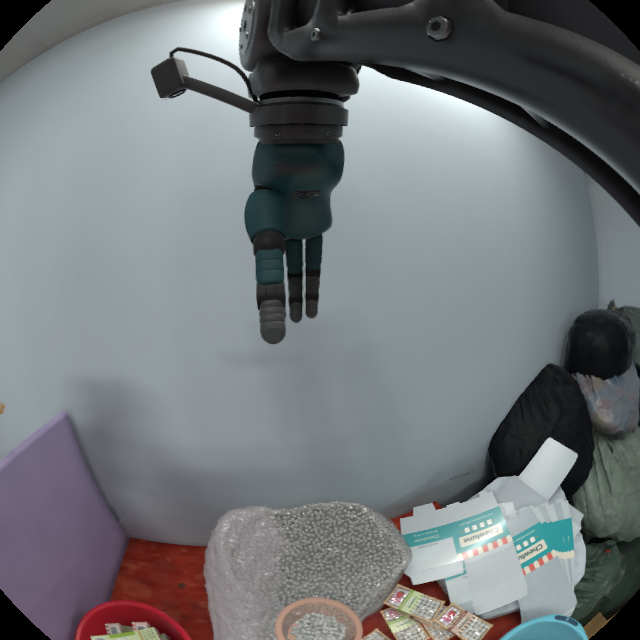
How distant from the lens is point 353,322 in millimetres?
525

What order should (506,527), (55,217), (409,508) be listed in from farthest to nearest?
(409,508), (506,527), (55,217)

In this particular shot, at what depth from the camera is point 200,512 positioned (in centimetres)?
48.1

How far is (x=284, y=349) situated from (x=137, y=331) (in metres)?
0.309

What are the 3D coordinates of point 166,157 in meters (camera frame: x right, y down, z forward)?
(-0.324, -0.343, 0.384)

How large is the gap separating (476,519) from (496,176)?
107.3cm

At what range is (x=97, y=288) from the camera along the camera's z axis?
1.243 ft

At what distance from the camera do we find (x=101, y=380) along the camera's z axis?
0.397 metres

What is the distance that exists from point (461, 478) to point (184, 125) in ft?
4.452

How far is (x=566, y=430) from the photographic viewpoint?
1.695ft

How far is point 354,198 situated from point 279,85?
438mm

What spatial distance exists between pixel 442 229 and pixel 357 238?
0.246 metres

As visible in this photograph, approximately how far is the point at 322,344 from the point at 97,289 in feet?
1.647

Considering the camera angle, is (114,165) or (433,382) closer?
(114,165)

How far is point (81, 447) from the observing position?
38.3cm

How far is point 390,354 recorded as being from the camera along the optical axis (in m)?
0.556

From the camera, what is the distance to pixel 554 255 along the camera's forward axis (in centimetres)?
74.0

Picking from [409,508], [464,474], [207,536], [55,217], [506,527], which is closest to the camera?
[55,217]

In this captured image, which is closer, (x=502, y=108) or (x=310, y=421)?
(x=502, y=108)

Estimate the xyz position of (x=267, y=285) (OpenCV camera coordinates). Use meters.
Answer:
(-0.031, -0.020, 0.146)

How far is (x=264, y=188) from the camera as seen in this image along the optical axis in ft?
0.516

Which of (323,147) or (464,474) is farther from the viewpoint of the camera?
(464,474)

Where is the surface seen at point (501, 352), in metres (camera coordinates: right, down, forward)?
(0.593, 0.106, 0.670)
